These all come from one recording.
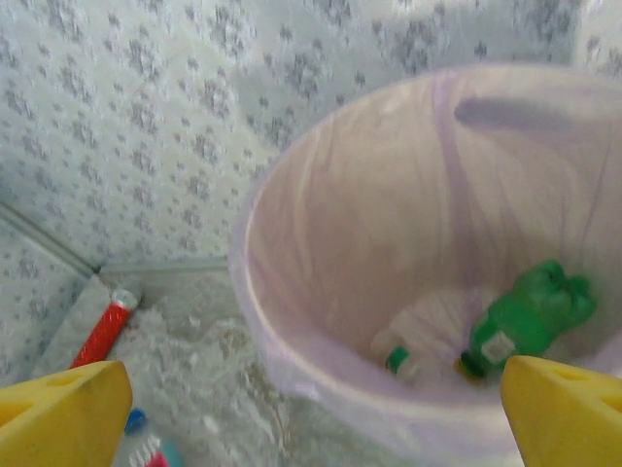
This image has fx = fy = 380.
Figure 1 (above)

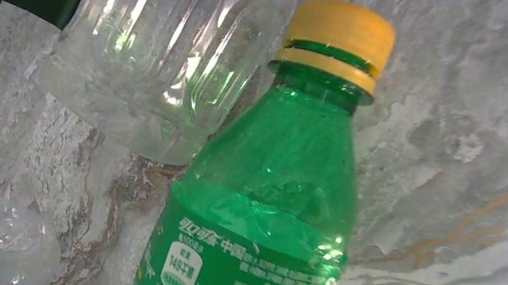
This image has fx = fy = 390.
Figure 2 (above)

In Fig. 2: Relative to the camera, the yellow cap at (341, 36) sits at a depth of 101 mm.
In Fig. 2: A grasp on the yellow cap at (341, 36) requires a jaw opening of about 18 mm.
